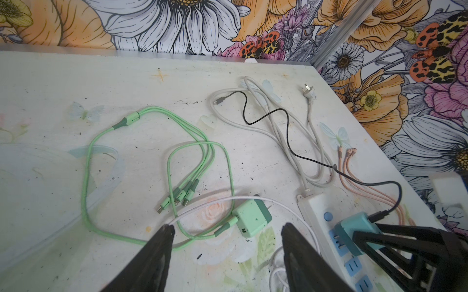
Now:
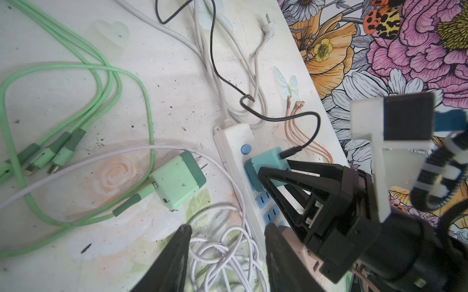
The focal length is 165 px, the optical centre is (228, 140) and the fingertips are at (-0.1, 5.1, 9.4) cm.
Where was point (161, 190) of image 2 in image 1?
[241, 222]
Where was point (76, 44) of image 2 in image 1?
[193, 131]
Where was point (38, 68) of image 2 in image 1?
[178, 147]
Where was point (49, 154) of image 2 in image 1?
[184, 193]
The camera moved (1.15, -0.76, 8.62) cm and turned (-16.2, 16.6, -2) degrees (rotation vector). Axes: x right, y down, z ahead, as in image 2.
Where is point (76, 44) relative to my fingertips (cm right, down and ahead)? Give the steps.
Same point in image 1: (193, 131)
Lens distortion: small
Without the rotation = (193, 131) rotated by (16.2, -16.6, 2) degrees = (135, 75)
Shift in x = 135 − 76 = 59 px
Pixels from centre = 135 − 228 = -93 px
Depth = (focal length × move right − pixels from centre × move ahead) ÷ shift = (165 × 1.15 − (-93) × 8.62) ÷ 59 = (189.75 − (-801.66)) ÷ 59 = 991.41 ÷ 59 = 16.8 cm
Right of the camera ≈ -15.5 cm
Down from the camera ≈ -9.2 cm
From the fingertips = (right, down, depth) − fingertips = (-15.5, -9.2, 16.8) − (-0.1, 5.1, 9.4) = (-15.4, -14.3, 7.4) cm
Would the fingertips close on that exact spot? no
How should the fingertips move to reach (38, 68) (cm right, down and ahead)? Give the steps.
Same point in image 1: (178, 147)
Lens distortion: small
Without the rotation = (178, 147) rotated by (16.2, -16.6, 2) degrees = (116, 94)
Shift in x = 116 − 38 = 78 px
Pixels from centre = 116 − 228 = -112 px
Depth = (focal length × move right − pixels from centre × move ahead) ÷ shift = (165 × 1.15 − (-112) × 8.62) ÷ 78 = (189.75 − (-965.44)) ÷ 78 = 1155.19 ÷ 78 = 14.8 cm
Right of the camera ≈ -17.1 cm
Down from the camera ≈ -6.1 cm
From the fingertips = (right, down, depth) − fingertips = (-17.1, -6.1, 14.8) − (-0.1, 5.1, 9.4) = (-17.0, -11.2, 5.4) cm
Would the fingertips close on that exact spot? no
